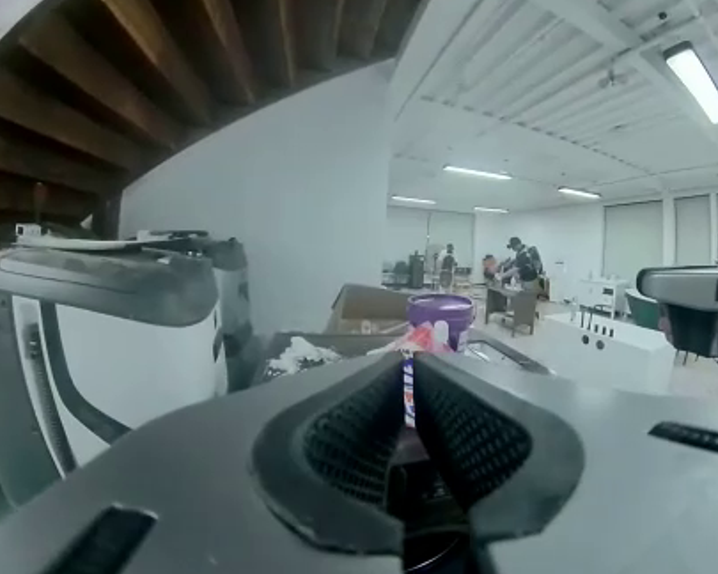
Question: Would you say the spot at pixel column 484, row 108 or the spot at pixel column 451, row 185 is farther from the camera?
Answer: The spot at pixel column 451, row 185 is farther.

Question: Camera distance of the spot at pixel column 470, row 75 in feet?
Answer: 5.1 ft.

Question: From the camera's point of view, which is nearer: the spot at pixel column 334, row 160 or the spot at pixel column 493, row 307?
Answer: The spot at pixel column 334, row 160 is nearer the lens.

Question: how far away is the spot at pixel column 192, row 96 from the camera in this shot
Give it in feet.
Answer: 3.3 ft or so.

